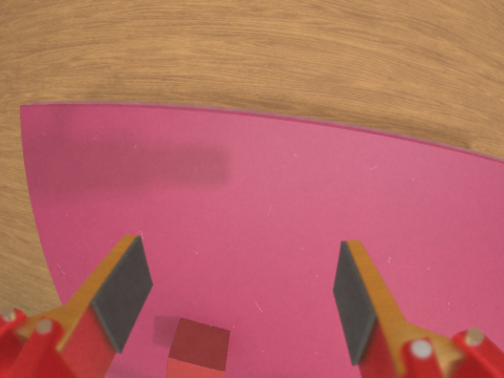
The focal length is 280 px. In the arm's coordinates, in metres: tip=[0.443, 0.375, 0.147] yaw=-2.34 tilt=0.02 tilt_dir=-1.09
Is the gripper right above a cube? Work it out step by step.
Cube: pixel (197, 351)
Spot straight below the gripper: (253, 170)
Error right in the picture ≈ -0.054 m
Error up in the picture ≈ -0.160 m
Picture right, in the arm's axes = (cos(yaw), sin(yaw)) = (cos(-2.34), sin(-2.34)) = (-0.696, -0.718)
Picture up, in the arm's axes = (-sin(yaw), cos(yaw)) = (0.718, -0.696)
Move = error right · picture right + error up · picture up = -0.054 · (-0.696, -0.718) + (-0.160) · (0.718, -0.696) = (-0.077, 0.150) m
Target = tip + move = (0.443, 0.375) + (-0.077, 0.150) = (0.366, 0.525) m
Distance to move = √((-0.077)² + 0.150²) = 0.169 m
Lined up (within 0.02 m)? 0.169 ≥ 0.02, so no
